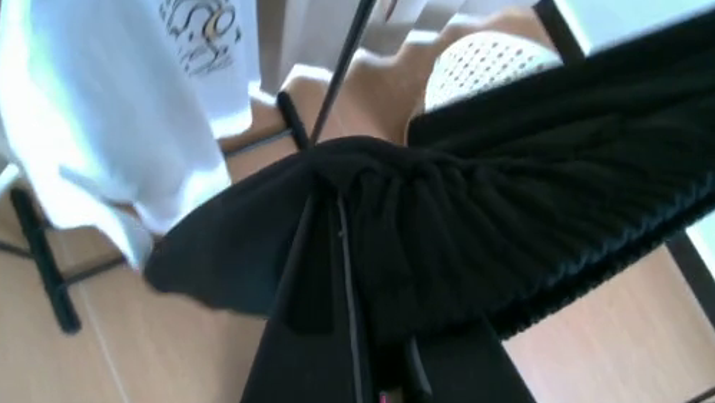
Measured from the camera, point x=88, y=390 is 109 cm away.
The distance between the lens and point x=318, y=106 is 141 cm.
Between point x=36, y=376 and point x=318, y=106, the distance is 103 cm.
The depth at point x=36, y=376 is 107 cm.
